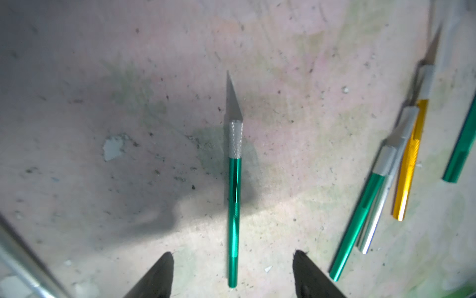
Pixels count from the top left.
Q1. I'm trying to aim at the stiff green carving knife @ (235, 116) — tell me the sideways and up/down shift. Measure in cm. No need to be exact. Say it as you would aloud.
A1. Right: zero centimetres, up: six centimetres.

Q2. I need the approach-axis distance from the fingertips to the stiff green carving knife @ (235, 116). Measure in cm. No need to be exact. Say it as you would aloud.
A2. Three centimetres.

